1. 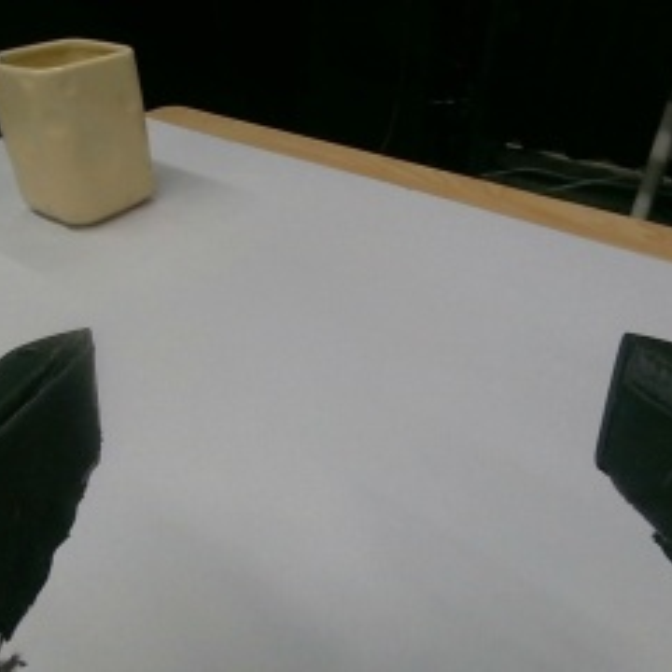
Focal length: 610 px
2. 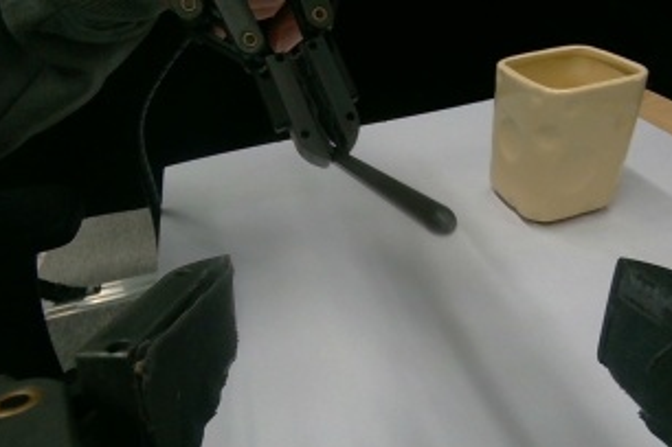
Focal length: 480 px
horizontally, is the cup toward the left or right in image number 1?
left
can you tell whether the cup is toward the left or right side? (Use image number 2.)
right
